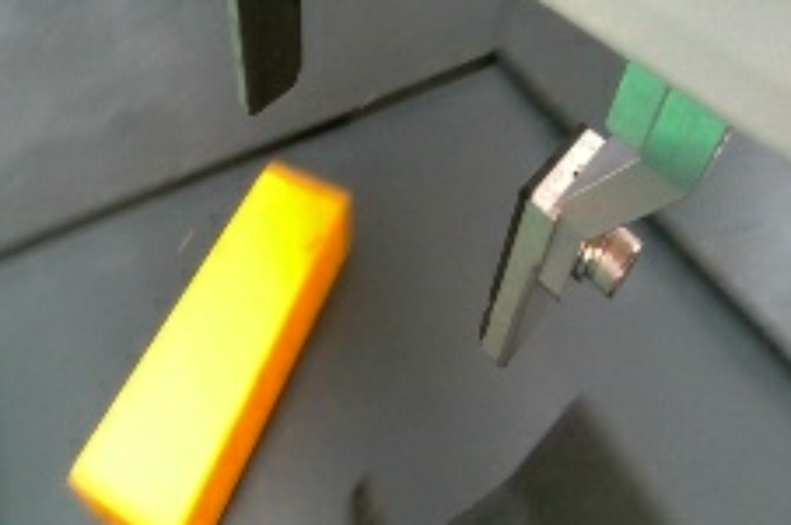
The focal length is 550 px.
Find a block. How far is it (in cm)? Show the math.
Pixel: (173, 446)
Opposite edges: (161, 330), (277, 388)
Apparent size = √((277 − 161)² + (388 − 330)²) = 130 px
Physical size ≈ 5.4 cm
Distance = focal length × physical size / apparent size = 550 × 5.4 / 130 = 22.8 cm
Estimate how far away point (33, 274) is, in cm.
30.1
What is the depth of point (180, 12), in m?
0.319
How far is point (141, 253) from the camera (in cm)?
30.8
